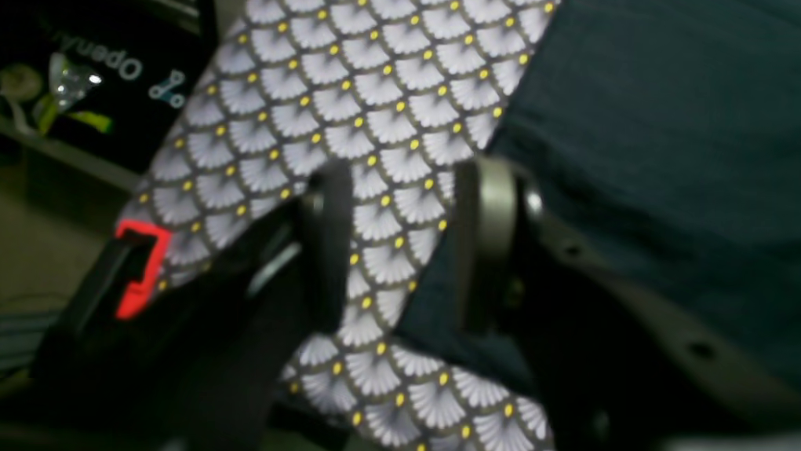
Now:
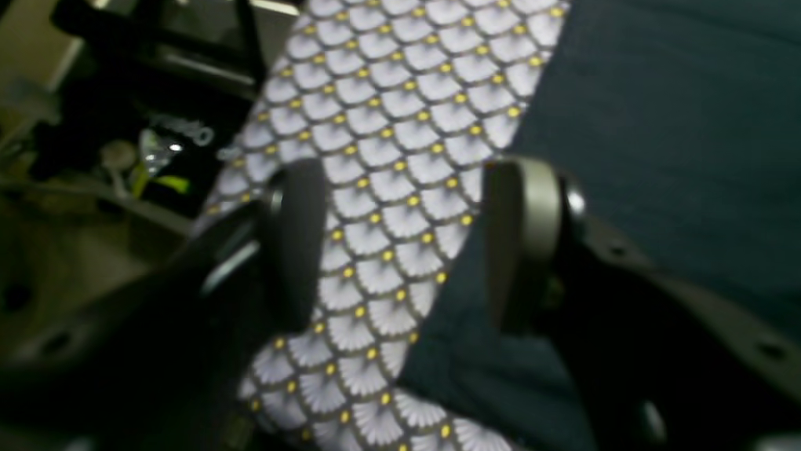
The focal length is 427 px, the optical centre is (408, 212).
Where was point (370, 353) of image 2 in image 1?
[365, 302]
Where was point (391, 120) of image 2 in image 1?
[392, 56]
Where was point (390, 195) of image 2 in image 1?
[389, 137]
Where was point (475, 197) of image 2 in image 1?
[481, 144]
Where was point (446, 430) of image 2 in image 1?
[444, 377]
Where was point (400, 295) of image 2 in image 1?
[398, 242]
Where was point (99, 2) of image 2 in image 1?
out of view
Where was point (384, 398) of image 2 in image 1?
[380, 348]
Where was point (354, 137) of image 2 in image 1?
[351, 72]
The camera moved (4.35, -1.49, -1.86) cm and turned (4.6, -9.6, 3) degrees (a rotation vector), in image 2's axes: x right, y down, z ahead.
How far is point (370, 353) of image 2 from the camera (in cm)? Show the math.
Same point in image 1: (365, 302)
Lens distortion: small
Without the rotation = (365, 302) rotated by (-4.6, 9.6, -3) degrees = (442, 339)
Shift in x = 442 - 370 = 72 px
Pixels from centre = 442 - 408 = 34 px
Depth = (focal length · move right - pixels from centre · move ahead) / shift = (427 · 4.35 - 34 · (-1.86)) / 72 = (1857.45 - (-63.24)) / 72 = 1920.69 / 72 = 26.7 cm
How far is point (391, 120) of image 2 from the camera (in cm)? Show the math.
Same point in image 1: (392, 56)
Lens distortion: small
Without the rotation = (392, 56) rotated by (-4.6, 9.6, -3) degrees = (456, 92)
Shift in x = 456 - 391 = 65 px
Pixels from centre = 456 - 408 = 48 px
Depth = (focal length · move right - pixels from centre · move ahead) / shift = (427 · 4.35 - 48 · (-1.86)) / 65 = (1857.45 - (-89.28)) / 65 = 1946.73 / 65 = 29.9 cm
